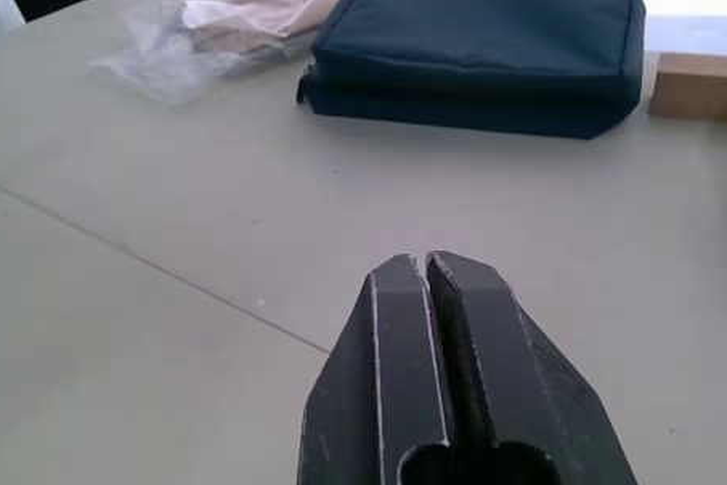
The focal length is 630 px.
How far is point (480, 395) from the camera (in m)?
0.063
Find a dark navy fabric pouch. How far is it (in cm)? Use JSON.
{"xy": [490, 39], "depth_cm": 45.4}
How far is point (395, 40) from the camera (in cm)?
46.1
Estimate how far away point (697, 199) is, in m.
0.367
